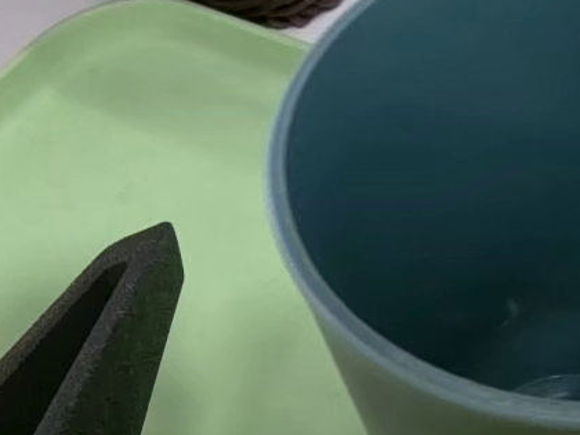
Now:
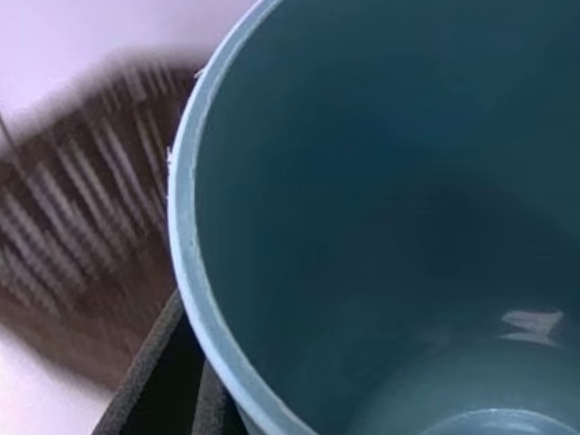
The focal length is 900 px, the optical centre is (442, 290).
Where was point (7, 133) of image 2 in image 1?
out of view
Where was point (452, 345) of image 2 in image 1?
moved
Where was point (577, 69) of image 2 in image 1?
moved
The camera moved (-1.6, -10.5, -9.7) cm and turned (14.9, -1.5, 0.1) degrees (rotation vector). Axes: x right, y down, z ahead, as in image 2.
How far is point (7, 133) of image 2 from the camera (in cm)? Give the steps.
Same point in image 1: out of view, so can't triangulate
Depth ~ 70.9 cm
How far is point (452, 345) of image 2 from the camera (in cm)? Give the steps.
Same point in image 1: it moved, so can't triangulate
Depth ~ 15.6 cm
